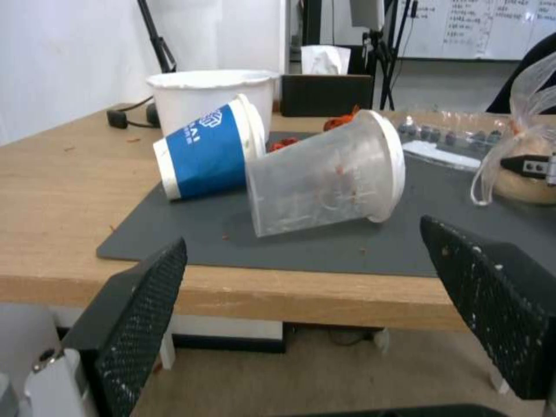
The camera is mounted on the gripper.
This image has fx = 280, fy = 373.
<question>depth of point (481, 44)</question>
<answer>Approximately 2257 millimeters.</answer>
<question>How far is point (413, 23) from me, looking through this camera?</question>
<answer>Approximately 2232 millimeters.</answer>
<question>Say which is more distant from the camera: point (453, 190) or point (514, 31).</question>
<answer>Point (514, 31).</answer>
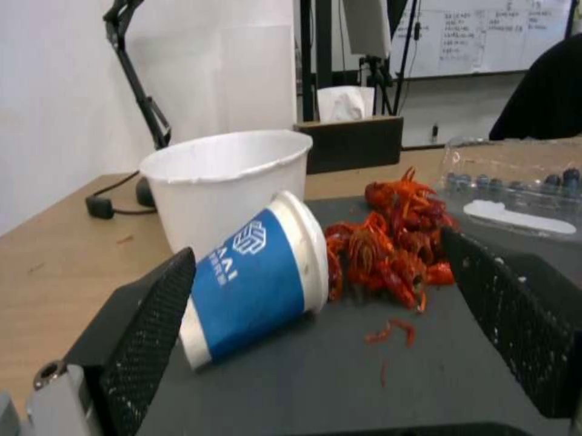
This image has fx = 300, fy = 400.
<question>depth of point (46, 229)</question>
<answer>Approximately 492 millimeters.</answer>
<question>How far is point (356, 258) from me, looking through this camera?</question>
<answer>Approximately 318 millimeters.</answer>
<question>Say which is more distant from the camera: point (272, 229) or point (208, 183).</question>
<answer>Point (208, 183).</answer>
